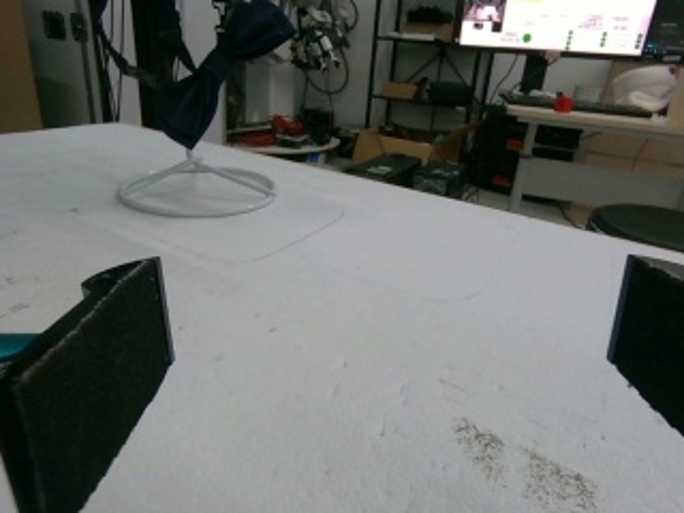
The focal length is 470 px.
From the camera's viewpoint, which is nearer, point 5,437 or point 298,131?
point 5,437

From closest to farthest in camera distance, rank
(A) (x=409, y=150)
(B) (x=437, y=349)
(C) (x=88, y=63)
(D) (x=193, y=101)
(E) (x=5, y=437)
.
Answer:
1. (E) (x=5, y=437)
2. (B) (x=437, y=349)
3. (D) (x=193, y=101)
4. (C) (x=88, y=63)
5. (A) (x=409, y=150)

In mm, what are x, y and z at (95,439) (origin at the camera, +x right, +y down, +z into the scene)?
(-35, 26, 66)

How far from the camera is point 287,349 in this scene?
221 millimetres

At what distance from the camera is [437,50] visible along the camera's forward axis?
3.01 metres

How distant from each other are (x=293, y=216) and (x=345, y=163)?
8.978 feet

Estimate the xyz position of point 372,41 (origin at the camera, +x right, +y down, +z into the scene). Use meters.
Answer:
(0.199, -1.379, 2.970)

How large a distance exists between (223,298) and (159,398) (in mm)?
81

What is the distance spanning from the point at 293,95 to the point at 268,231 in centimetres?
319.2

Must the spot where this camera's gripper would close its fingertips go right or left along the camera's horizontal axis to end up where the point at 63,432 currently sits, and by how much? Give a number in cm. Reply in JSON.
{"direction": "left", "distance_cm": 4.4}

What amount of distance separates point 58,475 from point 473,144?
292.5 centimetres

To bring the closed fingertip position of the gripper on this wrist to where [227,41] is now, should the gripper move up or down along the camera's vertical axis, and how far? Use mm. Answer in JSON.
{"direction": "up", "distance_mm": 156}

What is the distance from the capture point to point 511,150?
2681mm

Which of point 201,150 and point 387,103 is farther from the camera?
point 387,103

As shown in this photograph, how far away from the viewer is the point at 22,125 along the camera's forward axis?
6.179 feet

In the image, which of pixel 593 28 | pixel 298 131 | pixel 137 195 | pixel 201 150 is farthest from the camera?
pixel 298 131

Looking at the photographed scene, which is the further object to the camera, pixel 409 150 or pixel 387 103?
pixel 387 103

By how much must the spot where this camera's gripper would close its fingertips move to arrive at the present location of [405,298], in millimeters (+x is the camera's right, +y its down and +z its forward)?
(29, 18, 161)

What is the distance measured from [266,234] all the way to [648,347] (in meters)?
0.29

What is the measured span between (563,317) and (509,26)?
1.58 meters

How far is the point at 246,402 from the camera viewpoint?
0.614 ft

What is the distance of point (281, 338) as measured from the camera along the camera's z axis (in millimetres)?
228

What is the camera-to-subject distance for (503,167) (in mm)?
2745

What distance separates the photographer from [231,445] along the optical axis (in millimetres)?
167

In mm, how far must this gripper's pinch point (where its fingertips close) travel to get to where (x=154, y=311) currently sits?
51

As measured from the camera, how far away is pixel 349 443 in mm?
172

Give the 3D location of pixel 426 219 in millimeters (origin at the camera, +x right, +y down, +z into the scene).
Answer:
(73, -32, 401)
